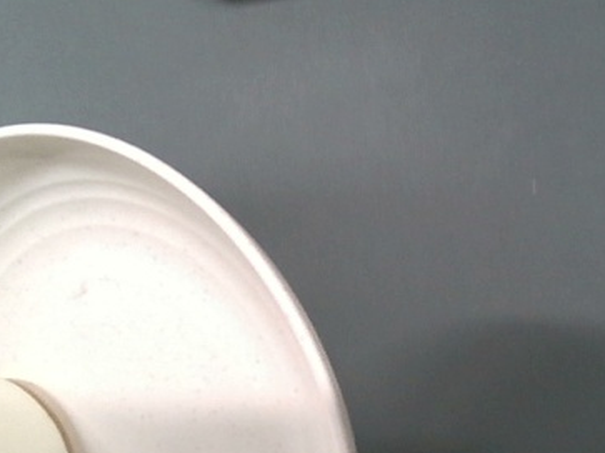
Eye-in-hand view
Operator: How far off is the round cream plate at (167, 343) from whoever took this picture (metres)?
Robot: 0.184m, roughly.
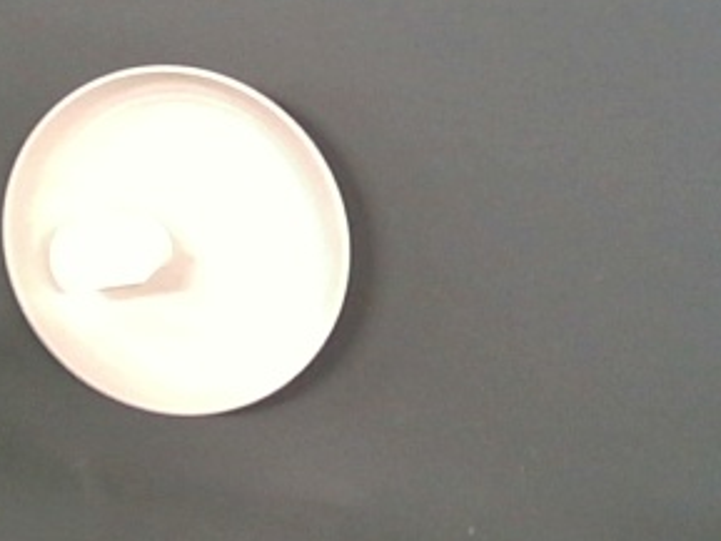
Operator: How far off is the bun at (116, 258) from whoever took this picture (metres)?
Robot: 0.507m, roughly.
